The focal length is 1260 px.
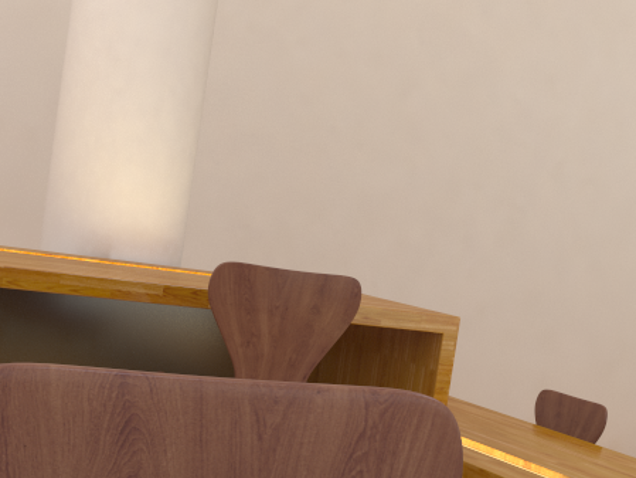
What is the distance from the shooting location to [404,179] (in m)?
6.26

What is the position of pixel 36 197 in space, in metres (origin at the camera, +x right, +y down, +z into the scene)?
(-1.17, -0.17, 5.40)

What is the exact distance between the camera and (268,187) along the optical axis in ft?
19.4

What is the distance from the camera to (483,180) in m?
6.49

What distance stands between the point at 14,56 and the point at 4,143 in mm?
360

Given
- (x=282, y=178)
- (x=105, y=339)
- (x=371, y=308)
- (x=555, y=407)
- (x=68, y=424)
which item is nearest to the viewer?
(x=68, y=424)

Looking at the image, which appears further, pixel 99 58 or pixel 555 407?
pixel 555 407

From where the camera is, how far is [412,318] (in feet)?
10.9

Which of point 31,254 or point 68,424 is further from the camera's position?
point 31,254

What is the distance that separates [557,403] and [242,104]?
214 cm

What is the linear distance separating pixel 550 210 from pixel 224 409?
19.7ft

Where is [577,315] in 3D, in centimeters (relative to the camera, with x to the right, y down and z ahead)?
(144, 42, 687)

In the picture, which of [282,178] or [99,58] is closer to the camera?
[99,58]

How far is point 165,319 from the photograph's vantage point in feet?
12.4

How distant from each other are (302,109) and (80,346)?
2548mm

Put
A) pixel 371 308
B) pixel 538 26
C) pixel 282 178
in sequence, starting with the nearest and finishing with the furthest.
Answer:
pixel 371 308
pixel 282 178
pixel 538 26

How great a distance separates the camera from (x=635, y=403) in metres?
7.13

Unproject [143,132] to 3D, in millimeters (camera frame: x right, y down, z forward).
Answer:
(-505, -308, 3761)

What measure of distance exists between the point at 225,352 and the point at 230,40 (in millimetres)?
2254

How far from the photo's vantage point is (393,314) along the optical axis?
3.29 metres

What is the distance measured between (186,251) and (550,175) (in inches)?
82.9

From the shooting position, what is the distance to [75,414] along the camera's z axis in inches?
32.0

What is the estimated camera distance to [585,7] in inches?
264
